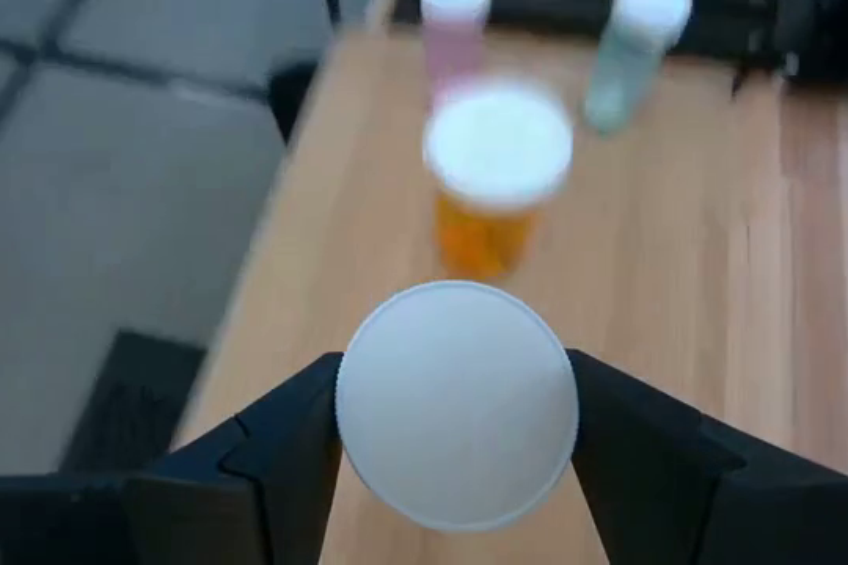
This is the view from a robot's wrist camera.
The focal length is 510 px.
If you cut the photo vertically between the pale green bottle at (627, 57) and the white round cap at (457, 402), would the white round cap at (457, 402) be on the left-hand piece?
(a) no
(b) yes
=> b
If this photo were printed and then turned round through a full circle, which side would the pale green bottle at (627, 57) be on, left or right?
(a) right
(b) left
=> a
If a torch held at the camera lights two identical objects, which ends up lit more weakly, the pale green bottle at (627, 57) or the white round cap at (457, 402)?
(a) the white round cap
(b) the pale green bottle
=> b
